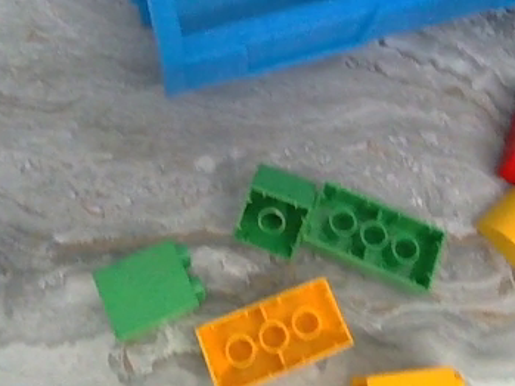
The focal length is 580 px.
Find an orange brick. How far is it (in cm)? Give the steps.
Position in the image: (273, 336)
Edge pixels: (207, 365), (339, 308)
Size in the image = √((339 - 207)² + (365 - 308)²) = 144 px
Actual size ≈ 6.4 cm
Depth = focal length × actual size / size in the image = 580 × 6.4 / 144 = 25.8 cm
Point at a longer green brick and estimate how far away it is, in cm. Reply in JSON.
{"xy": [372, 236], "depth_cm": 28.5}
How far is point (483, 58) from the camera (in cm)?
34.5
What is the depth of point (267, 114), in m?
0.324
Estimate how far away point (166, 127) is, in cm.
31.9
